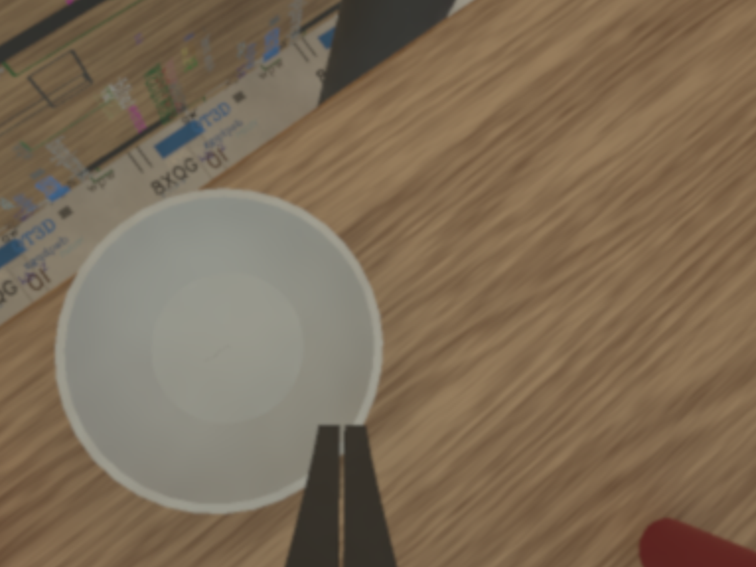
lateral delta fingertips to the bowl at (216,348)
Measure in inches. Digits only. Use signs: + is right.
-2.0
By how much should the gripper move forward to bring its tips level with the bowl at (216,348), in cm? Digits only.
14.6
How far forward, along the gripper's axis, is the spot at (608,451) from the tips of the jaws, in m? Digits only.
0.153
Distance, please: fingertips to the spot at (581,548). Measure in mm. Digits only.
203
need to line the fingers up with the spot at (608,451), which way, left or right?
right
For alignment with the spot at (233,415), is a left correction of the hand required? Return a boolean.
true
